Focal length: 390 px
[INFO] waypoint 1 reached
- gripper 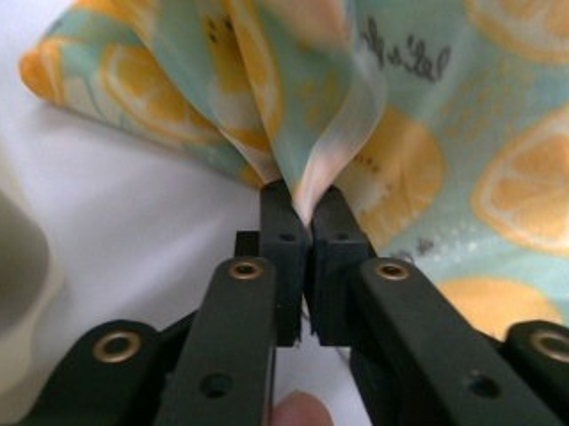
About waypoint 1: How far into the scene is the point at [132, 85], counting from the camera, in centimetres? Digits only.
11.7

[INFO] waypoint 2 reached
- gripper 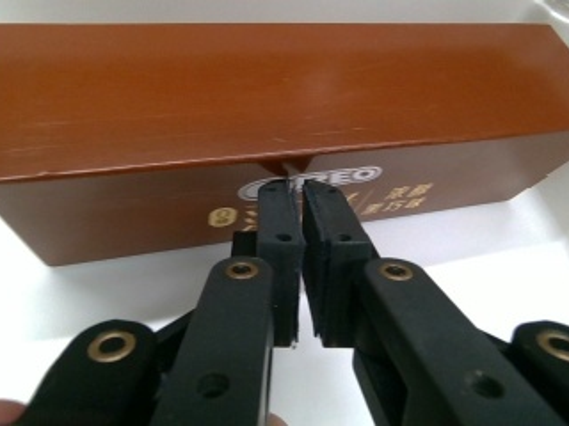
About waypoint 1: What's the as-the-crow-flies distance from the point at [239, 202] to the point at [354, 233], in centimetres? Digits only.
4.6

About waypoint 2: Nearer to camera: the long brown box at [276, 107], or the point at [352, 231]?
point at [352, 231]

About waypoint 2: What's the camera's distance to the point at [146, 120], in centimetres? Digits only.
9.1

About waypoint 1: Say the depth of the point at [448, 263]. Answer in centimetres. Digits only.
11.9

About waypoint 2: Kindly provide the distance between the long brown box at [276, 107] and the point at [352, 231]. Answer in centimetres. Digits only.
4.1

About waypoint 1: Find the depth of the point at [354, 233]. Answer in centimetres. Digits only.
8.6

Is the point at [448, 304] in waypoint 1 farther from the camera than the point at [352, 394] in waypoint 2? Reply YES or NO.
NO

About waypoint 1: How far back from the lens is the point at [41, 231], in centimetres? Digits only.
11.4

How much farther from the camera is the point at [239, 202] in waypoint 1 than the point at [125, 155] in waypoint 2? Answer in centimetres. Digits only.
3.5

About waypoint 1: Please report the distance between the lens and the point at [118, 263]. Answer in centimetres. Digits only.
11.6

